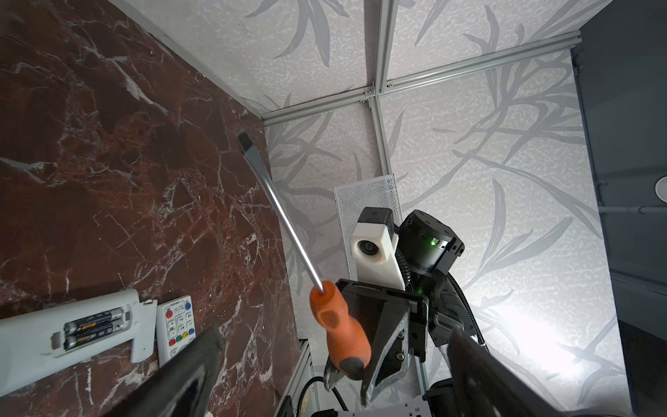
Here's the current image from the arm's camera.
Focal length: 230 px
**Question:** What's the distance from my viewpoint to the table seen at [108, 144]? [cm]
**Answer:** 27.4 centimetres.

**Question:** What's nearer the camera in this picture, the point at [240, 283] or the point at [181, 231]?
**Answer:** The point at [181, 231].

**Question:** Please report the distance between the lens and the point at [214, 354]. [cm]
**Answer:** 9.2 centimetres.

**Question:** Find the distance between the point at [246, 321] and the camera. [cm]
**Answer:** 48.4 centimetres.

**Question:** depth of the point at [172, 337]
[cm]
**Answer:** 29.6 centimetres.

